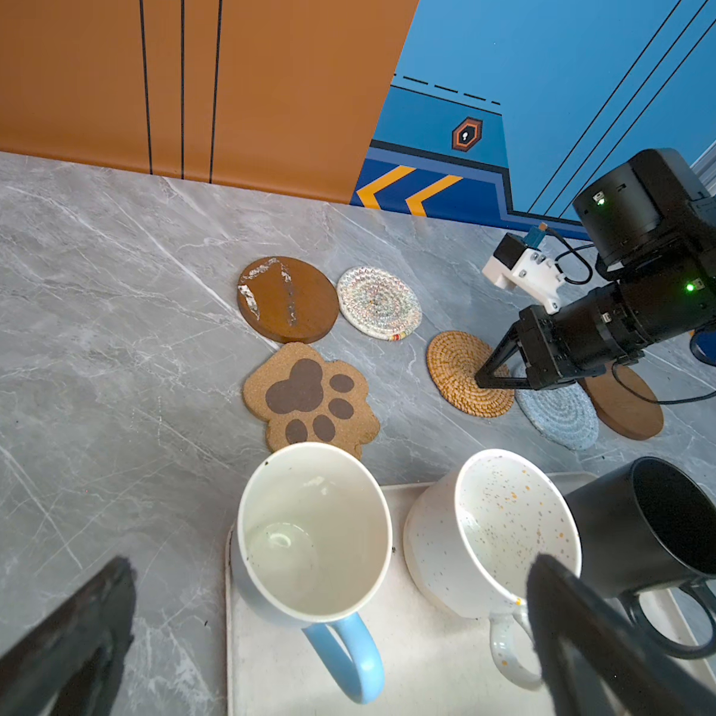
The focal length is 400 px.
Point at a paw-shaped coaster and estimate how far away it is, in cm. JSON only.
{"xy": [305, 394], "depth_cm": 37.0}
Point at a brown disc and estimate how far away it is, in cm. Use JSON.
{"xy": [285, 296], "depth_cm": 42.5}
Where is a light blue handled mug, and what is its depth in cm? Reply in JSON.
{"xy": [313, 518], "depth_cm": 28.5}
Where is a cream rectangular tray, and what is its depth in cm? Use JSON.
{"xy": [444, 677], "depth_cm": 28.1}
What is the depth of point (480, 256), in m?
0.60
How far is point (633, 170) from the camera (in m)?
0.30
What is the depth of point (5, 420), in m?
0.29
